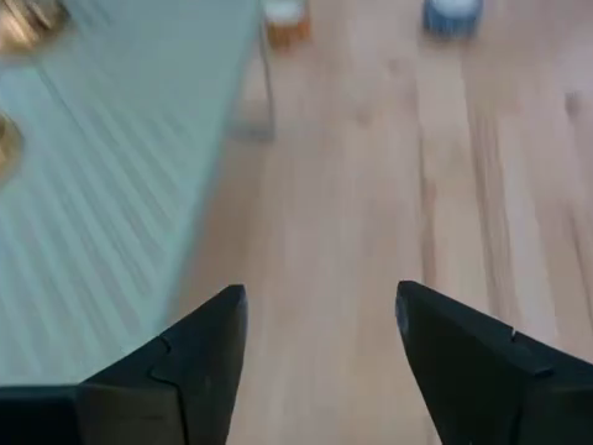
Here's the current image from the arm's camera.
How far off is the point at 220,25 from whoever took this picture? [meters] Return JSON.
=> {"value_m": 0.260}
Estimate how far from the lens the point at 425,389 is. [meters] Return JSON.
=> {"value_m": 0.091}
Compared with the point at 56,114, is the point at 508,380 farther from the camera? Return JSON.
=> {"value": false}
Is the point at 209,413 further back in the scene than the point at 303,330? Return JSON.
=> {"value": false}
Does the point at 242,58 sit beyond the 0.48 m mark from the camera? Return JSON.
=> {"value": false}
